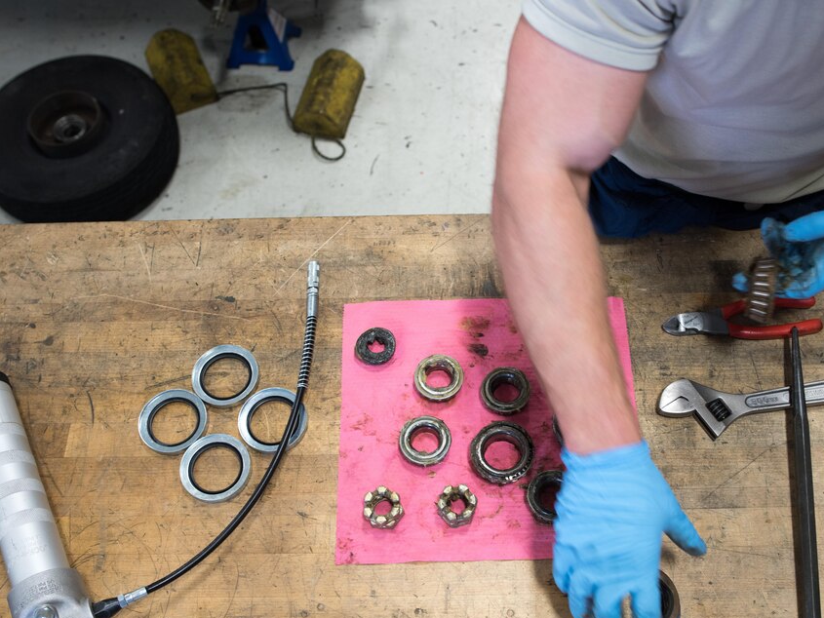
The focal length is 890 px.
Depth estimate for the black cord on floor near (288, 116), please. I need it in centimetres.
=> Looks like 162.9 centimetres.
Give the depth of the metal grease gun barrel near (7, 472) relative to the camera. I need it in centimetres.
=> The camera is 87.6 centimetres from the metal grease gun barrel near (7, 472).
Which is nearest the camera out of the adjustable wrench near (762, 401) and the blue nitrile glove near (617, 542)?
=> That would be the blue nitrile glove.
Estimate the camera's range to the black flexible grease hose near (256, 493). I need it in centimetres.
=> 89.0 centimetres, roughly.
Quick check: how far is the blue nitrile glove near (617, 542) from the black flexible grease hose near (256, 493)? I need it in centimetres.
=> About 35.7 centimetres.
